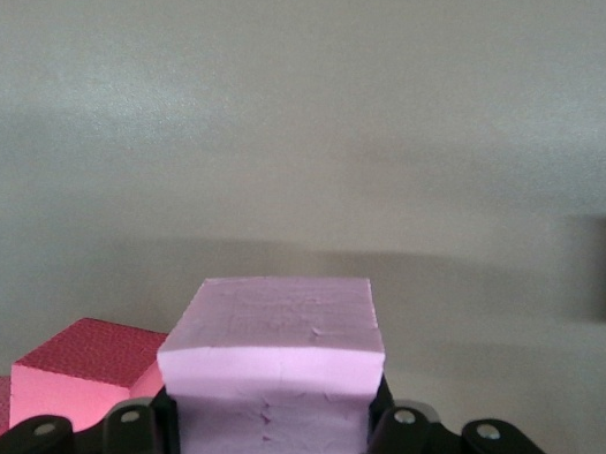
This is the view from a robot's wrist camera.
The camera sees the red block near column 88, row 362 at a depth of 9 inches.
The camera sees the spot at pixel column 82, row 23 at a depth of 9 inches.
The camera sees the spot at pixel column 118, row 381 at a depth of 8 inches.
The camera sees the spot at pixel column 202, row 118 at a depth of 10 inches.
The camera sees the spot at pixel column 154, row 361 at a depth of 9 inches.
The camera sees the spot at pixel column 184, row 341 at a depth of 5 inches.
